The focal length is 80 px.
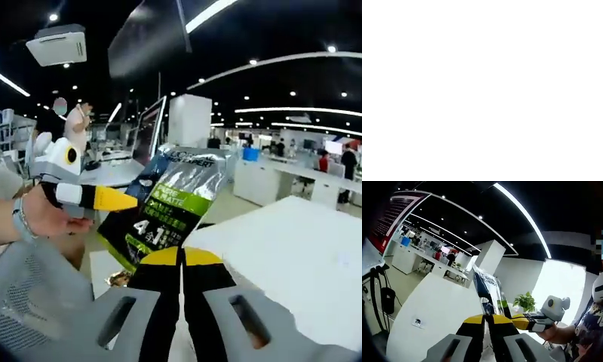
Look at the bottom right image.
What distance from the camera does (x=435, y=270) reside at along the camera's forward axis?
2.05 metres

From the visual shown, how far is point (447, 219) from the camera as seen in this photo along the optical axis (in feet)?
10.28

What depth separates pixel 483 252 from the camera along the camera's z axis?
10.616ft

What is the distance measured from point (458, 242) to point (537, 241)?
5030 millimetres

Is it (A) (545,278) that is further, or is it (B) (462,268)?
(B) (462,268)

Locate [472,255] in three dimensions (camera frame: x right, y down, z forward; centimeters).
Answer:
(-70.8, -112.8, 564.0)

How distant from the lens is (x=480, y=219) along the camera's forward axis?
7.561 feet

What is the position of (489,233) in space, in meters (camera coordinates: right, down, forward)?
(0.273, -1.588, 3.129)

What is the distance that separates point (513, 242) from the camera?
9.217ft

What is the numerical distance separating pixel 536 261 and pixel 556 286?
1.21 meters

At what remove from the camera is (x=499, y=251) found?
10.302 ft

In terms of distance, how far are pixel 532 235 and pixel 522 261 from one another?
1303mm

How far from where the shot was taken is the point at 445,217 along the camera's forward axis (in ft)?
9.91

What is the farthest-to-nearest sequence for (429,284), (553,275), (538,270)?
1. (538,270)
2. (553,275)
3. (429,284)

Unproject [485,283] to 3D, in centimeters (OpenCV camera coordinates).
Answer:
(0.5, 1.9, 12.9)

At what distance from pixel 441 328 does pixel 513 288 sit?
2874mm

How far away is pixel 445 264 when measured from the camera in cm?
308.2

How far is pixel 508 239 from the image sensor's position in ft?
9.28

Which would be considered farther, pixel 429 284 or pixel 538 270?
pixel 538 270

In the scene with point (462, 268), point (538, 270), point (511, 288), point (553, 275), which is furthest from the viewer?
point (462, 268)

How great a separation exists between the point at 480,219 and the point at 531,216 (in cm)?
164.8

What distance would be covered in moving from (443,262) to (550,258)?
4096mm

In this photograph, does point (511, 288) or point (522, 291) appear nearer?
point (522, 291)
